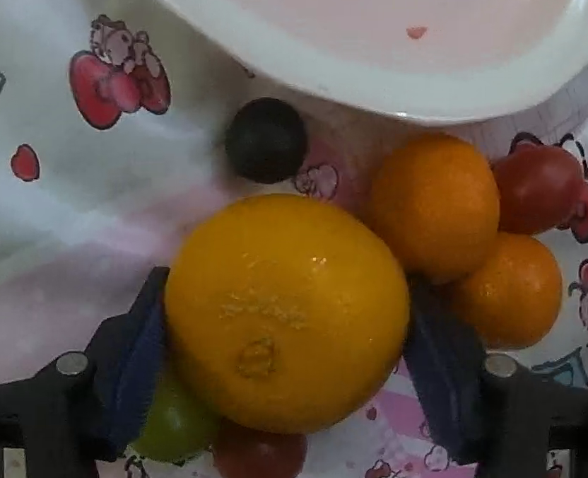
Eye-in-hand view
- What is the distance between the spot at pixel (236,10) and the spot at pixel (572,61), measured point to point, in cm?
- That's roughly 10.9 centimeters.
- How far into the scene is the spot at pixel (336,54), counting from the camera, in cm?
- 10.7 centimeters.
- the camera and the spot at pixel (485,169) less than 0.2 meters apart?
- yep
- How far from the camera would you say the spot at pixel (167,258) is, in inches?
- About 4.7 inches from the camera.
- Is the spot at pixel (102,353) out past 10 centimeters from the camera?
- nope
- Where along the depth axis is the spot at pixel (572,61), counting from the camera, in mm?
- Depth: 114 millimeters.
